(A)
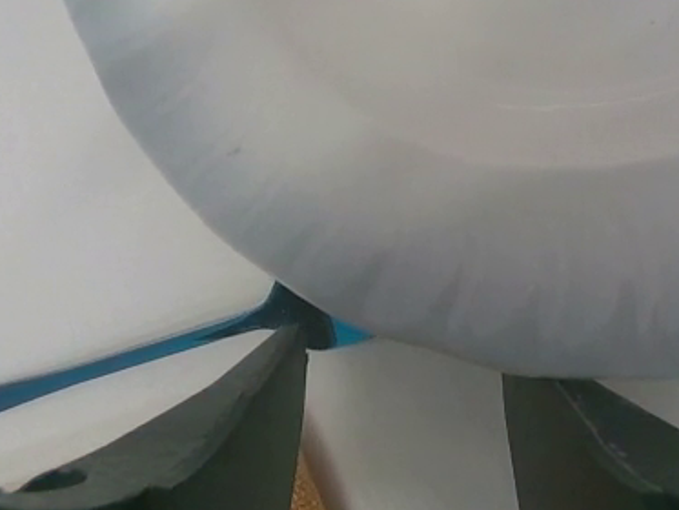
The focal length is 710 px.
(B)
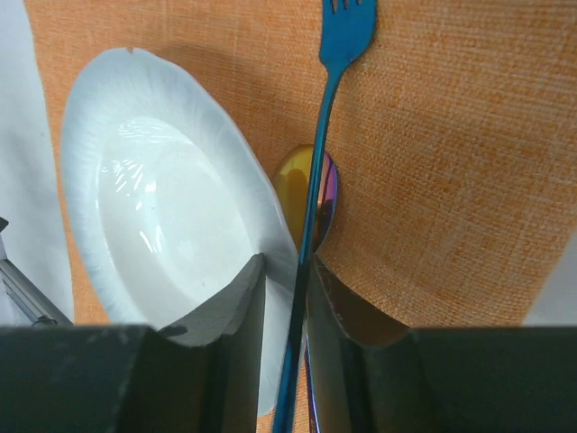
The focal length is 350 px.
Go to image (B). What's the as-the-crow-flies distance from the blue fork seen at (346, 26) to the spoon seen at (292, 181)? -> 6.5cm
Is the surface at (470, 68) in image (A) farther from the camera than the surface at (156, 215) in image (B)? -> no
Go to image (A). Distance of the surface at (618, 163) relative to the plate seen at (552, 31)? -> 2.8cm
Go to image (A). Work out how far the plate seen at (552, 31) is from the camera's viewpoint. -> 13.4cm
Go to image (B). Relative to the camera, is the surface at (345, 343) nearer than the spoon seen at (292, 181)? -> yes
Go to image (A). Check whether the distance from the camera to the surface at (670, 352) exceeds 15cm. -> no
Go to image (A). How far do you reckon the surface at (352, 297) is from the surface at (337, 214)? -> 1.9cm
